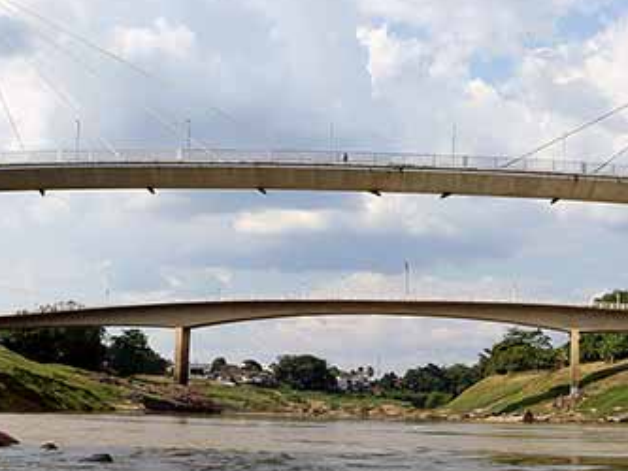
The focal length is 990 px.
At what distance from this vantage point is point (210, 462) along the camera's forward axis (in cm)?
2244

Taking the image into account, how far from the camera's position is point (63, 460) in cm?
2117

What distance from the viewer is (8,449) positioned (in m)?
24.4

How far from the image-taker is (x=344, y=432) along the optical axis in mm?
50961

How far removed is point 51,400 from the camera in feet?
261

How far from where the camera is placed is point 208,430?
44100mm

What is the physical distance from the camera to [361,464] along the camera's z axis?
23.6 m

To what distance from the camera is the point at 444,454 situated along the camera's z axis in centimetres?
2894

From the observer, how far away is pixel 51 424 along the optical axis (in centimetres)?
4339

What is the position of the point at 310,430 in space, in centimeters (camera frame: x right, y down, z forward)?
(-16, 1025, 5167)
